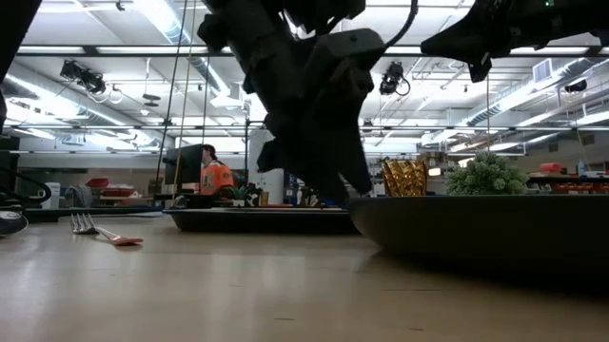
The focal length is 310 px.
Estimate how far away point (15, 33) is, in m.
0.38
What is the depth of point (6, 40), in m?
0.37
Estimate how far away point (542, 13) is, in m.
0.35
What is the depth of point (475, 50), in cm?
38.7
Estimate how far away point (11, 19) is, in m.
0.37
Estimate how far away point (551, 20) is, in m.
0.35
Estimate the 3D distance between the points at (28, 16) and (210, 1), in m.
0.26
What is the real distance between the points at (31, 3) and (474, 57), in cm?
55.3
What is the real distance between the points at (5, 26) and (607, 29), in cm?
70.4
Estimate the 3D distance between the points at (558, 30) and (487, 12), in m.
0.08
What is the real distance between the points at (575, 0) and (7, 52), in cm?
66.5
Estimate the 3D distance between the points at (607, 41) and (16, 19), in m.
0.70
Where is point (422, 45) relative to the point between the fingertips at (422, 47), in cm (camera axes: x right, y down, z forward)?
-0.2, -0.1, -0.5
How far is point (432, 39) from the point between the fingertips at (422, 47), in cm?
1.5
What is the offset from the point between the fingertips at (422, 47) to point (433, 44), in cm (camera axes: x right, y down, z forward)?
0.9, 0.1, -1.2
